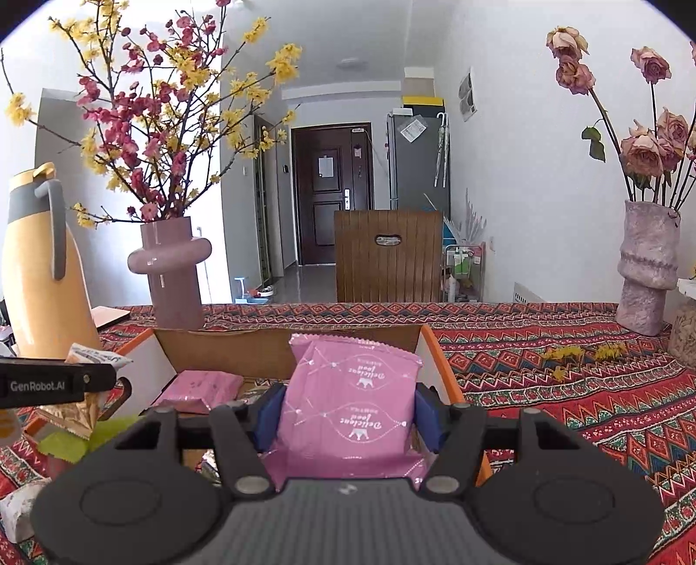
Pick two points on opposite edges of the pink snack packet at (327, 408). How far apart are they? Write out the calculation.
Physical size: about 5.0 cm
Edge pixels: (281, 410), (413, 405)
Size in pixels = sqrt((413 - 281)^2 + (410 - 405)^2) = 132 px
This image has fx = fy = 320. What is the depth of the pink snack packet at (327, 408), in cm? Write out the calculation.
Distance = focal length * physical size / size in pixels = 320 * 5.0 / 132 = 12.1 cm
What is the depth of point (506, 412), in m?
0.285
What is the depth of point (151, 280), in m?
0.460
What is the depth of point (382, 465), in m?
0.105
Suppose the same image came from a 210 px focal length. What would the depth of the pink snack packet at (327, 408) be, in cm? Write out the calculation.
Distance = focal length * physical size / size in pixels = 210 * 5.0 / 132 = 8.0 cm
